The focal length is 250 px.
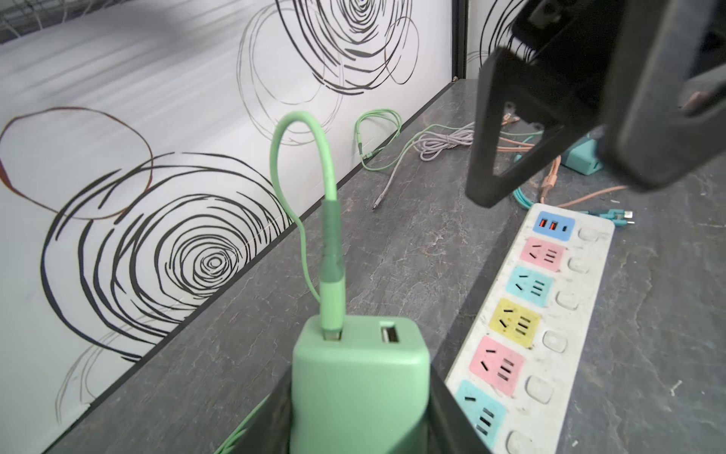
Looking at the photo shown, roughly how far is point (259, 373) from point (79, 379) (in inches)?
10.41

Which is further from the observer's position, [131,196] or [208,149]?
[208,149]

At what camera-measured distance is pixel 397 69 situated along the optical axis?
1.885ft

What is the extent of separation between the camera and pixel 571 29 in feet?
0.404

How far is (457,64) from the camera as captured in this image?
707 mm

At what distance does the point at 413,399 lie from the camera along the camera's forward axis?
0.235ft

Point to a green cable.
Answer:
[303, 129]

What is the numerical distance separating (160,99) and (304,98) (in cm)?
20.9

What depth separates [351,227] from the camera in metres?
0.413

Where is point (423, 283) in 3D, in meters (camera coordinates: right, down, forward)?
(0.078, 0.062, 0.315)

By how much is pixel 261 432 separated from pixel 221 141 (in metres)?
0.402

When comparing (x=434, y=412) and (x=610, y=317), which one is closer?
(x=434, y=412)

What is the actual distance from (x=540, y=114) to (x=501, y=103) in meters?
0.025

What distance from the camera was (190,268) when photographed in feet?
1.303

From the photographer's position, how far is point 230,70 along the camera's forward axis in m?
0.356

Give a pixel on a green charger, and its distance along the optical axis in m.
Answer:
(359, 377), 0.071 m

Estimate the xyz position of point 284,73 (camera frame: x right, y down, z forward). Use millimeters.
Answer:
(-123, -237, 407)

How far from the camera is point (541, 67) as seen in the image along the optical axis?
0.135 m

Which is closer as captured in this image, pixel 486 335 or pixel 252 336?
pixel 486 335
